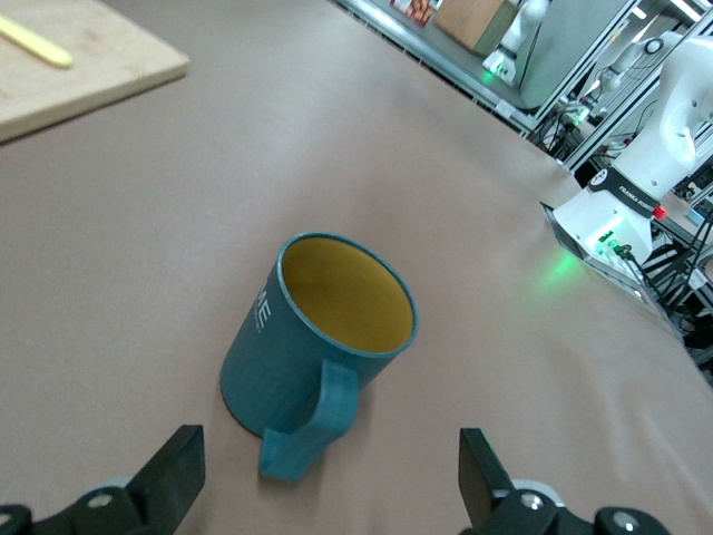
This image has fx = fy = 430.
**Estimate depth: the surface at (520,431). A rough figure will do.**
36 cm

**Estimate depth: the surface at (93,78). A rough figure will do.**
36 cm

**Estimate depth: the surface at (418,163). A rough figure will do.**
70 cm

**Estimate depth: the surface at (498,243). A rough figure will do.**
64 cm

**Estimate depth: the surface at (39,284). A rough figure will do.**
23 cm

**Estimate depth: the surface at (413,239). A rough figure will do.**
50 cm

